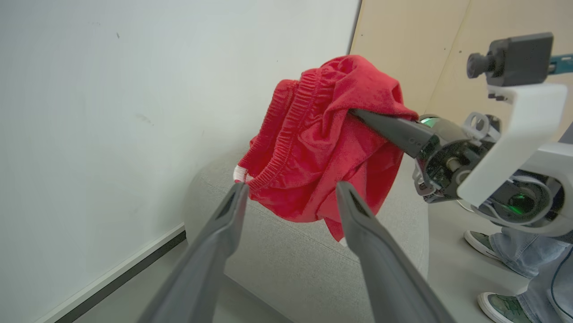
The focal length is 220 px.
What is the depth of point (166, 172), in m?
0.60
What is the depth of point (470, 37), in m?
1.19
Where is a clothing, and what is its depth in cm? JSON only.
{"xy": [315, 149], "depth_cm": 18.4}
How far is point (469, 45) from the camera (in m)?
1.20
